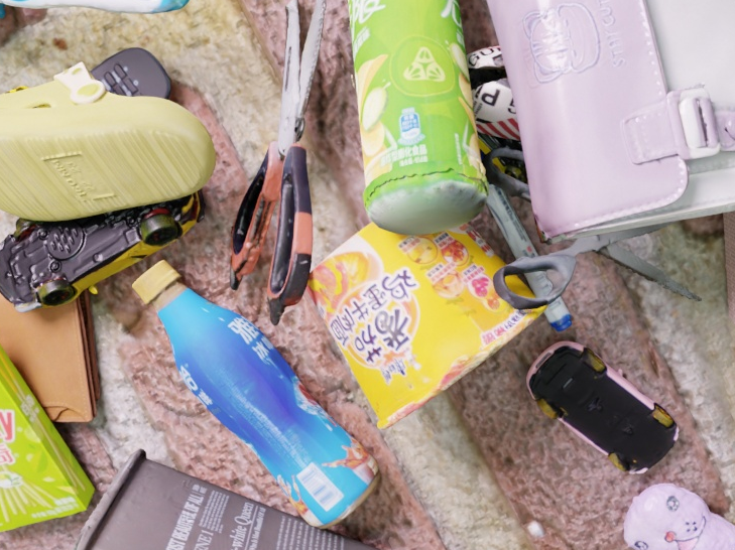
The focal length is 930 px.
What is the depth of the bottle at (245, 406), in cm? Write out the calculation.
Opposite edges: (147, 269), (356, 508)
Real size ~ 22.5 cm
Apparent size = sqrt((356 - 147)**2 + (508 - 269)**2) = 317 px
Depth = focal length * real size / apparent size = 930 * 22.5 / 317 = 66.0 cm
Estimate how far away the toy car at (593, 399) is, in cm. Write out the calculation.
Opposite edges: (537, 358), (663, 458)
Real size ~ 11.5 cm
Apparent size = sqrt((663 - 537)**2 + (458 - 358)**2) = 161 px
Depth = focal length * real size / apparent size = 930 * 11.5 / 161 = 66.4 cm
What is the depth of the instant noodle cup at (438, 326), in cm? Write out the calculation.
Opposite edges: (341, 355), (491, 248)
Real size ~ 12.1 cm
Apparent size = sqrt((491 - 341)**2 + (355 - 248)**2) = 184 px
Depth = focal length * real size / apparent size = 930 * 12.1 / 184 = 61.2 cm
